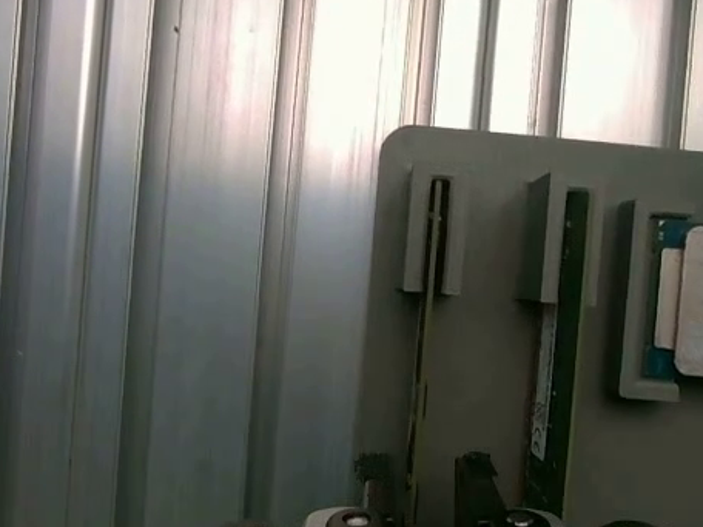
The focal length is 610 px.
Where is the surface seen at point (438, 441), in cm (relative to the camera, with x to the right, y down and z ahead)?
(2.6, 5.3, 17.9)

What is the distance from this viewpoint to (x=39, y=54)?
19.2 centimetres

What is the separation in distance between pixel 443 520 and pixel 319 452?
42mm

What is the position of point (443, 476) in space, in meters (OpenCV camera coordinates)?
(0.027, 0.064, 0.178)

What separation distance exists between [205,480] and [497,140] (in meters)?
0.136

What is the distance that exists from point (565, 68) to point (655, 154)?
0.127 feet

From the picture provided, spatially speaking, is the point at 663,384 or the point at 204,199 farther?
the point at 204,199

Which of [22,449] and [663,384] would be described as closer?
[663,384]

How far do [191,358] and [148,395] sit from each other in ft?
0.057

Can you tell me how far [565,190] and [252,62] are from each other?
0.102m

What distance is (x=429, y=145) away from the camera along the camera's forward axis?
0.183 meters

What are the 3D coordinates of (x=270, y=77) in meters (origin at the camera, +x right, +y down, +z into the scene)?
(-0.025, -0.057, 0.190)

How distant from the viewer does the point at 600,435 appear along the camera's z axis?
0.579ft

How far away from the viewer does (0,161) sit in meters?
0.191

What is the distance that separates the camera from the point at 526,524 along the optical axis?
0.327ft

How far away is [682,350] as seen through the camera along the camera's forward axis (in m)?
0.165

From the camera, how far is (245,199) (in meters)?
0.188

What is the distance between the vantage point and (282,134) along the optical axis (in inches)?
7.48

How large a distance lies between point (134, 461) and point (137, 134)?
0.100 metres

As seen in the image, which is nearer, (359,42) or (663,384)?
(663,384)

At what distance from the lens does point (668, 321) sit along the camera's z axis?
0.545 ft
